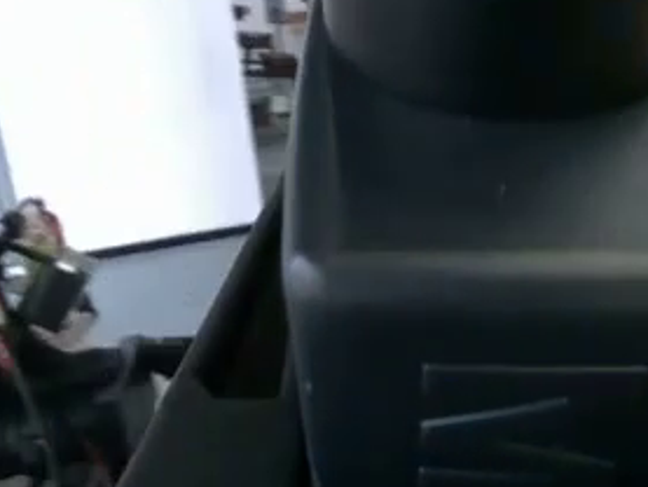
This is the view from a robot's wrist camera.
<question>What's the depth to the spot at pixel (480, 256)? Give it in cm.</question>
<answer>The spot at pixel (480, 256) sits about 5.6 cm away.</answer>
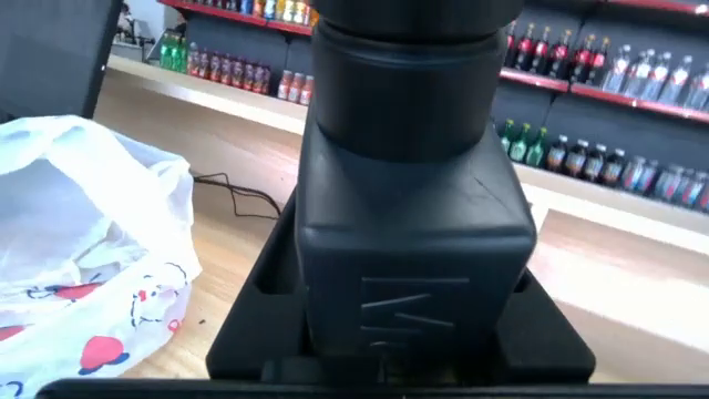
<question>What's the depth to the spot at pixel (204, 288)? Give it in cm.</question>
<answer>The spot at pixel (204, 288) sits about 40.8 cm away.</answer>
